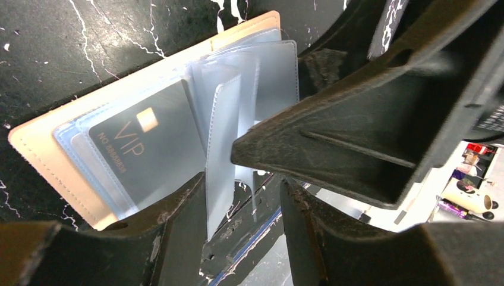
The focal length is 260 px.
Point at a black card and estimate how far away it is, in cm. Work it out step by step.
Position in the image: (145, 139)
Endpoints: (111, 169), (195, 124)
Span in pixels = sqrt((195 - 111)^2 + (169 - 124)^2) = 95 px
Real span ≈ 5.1 cm
Distance = focal length * real span / span in pixels = 260 * 5.1 / 95 = 14.0 cm
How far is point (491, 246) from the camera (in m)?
0.032
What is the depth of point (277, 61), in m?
0.152
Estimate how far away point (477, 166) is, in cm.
259.3
